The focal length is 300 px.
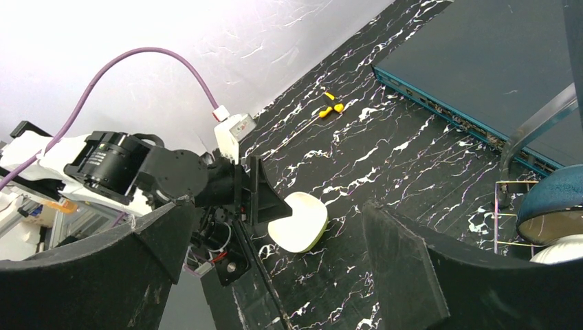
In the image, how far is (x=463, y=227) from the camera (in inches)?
17.22

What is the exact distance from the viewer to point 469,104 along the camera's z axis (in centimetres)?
49.5

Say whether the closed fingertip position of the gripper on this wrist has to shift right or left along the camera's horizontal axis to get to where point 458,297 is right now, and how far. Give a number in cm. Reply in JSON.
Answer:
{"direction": "right", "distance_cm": 4.5}

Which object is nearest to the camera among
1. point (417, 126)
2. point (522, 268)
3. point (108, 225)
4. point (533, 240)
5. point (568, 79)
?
point (522, 268)

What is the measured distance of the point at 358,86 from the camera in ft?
2.296

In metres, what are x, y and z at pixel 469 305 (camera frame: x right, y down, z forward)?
(0.037, 0.029, 0.062)

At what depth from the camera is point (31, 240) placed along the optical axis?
249.0 cm

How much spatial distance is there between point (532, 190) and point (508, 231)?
0.379 ft

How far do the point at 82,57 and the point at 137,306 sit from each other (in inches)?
25.90

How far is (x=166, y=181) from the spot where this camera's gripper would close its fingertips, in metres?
0.206

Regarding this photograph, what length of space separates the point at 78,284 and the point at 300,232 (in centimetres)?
45.2

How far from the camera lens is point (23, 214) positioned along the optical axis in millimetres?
1133

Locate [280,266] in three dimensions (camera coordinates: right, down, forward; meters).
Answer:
(-0.020, 0.180, 0.544)

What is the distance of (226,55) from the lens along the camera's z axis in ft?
2.302

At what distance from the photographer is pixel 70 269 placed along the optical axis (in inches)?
2.59

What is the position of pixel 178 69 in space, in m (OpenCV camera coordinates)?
(-0.257, -0.222, 0.672)

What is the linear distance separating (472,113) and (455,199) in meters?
0.147

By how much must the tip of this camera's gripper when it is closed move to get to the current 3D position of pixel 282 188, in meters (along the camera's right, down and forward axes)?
(-0.012, 0.027, 0.492)

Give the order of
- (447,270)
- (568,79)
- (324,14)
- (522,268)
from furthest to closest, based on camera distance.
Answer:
(324,14), (568,79), (447,270), (522,268)

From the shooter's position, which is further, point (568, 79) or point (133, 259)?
point (568, 79)

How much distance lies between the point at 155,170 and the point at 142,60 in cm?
43.0

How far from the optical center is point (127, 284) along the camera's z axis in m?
0.088

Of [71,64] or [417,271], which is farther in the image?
[71,64]

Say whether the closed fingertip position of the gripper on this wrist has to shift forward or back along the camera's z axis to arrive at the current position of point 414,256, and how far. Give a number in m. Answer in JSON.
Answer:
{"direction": "back", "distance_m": 0.061}

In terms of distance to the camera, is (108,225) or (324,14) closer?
(324,14)

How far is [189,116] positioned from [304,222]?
426 millimetres

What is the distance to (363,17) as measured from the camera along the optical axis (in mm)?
814
